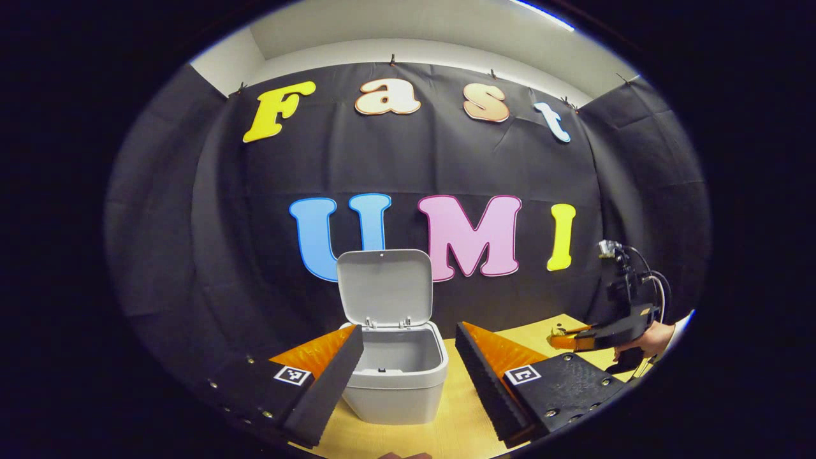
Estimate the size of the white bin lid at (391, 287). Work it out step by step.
True size ≈ 19.8 cm
Edges: (339, 290), (432, 286)
Apparent size = √((432 - 339)² + (290 - 286)²) = 93 px
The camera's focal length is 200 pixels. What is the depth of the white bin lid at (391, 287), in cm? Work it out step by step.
Depth = focal length · true size / apparent size = 200 · 19.8 / 93 = 42.6 cm
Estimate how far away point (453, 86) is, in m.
0.623
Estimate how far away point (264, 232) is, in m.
0.606
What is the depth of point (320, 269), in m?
0.621
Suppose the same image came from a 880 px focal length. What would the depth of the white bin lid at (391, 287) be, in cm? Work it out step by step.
Depth = focal length · true size / apparent size = 880 · 19.8 / 93 = 187.4 cm
